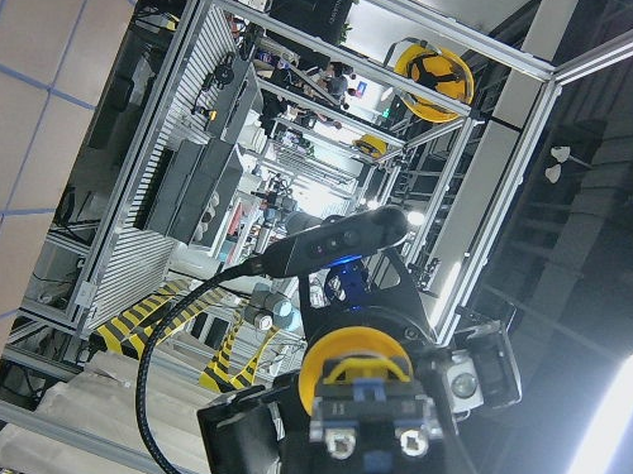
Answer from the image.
Give the depth of point (493, 377) relative to the camera. Use m.
0.24 m

How far away from the viewer does point (189, 237) sit? Use m.
2.16 m

Any idea how far point (503, 191) is from point (232, 70)? Use m.
1.25 m

How far would I have to move to get from point (99, 274) to point (67, 20) in a straight line? Use m.
1.07 m

Along the viewing direction, how far away is point (99, 274)? Use m.
1.93 m

Estimate how far from the lens point (218, 27) is. Use m.
2.00 m

how far between point (218, 27) and point (189, 237)
Use m.
0.74 m

Does point (67, 20) or point (503, 191) sit farther from the camera?
point (503, 191)

